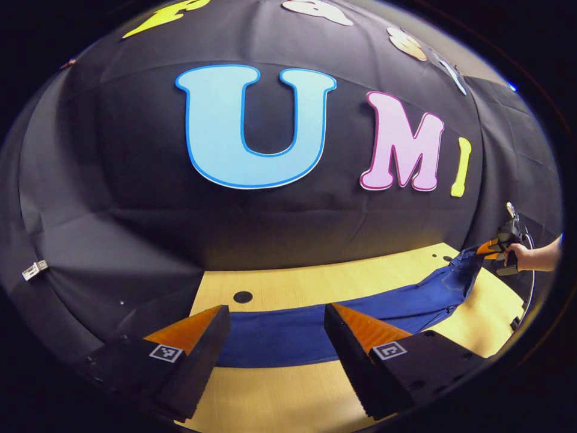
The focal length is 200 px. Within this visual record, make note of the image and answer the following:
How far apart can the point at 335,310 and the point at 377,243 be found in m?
0.459

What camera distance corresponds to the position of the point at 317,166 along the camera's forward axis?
0.371 meters

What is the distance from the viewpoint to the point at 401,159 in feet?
1.243

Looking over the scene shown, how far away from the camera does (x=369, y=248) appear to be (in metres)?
0.540

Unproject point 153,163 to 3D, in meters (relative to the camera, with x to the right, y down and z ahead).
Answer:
(-0.261, -0.119, 0.295)

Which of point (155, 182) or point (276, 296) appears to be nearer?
point (155, 182)

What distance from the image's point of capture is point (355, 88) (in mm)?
284

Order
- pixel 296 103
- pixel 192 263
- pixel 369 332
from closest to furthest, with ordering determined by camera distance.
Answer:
pixel 369 332 → pixel 296 103 → pixel 192 263

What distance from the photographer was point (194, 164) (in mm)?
314

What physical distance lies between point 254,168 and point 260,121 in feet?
0.327

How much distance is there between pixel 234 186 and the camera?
0.354 metres

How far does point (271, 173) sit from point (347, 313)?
0.300 metres

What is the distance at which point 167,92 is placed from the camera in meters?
0.229

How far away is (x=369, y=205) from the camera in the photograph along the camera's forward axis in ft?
1.472

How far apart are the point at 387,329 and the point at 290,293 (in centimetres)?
39.1

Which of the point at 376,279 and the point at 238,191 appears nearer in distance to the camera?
the point at 238,191

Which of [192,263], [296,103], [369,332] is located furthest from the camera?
[192,263]

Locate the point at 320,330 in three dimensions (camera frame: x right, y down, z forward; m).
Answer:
(0.074, 0.282, 0.349)

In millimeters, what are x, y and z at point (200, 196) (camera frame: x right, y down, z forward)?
(-176, -45, 356)

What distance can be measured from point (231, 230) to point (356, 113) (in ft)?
1.284

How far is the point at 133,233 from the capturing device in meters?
0.345

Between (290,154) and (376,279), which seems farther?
(376,279)

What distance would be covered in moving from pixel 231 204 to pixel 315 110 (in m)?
0.269
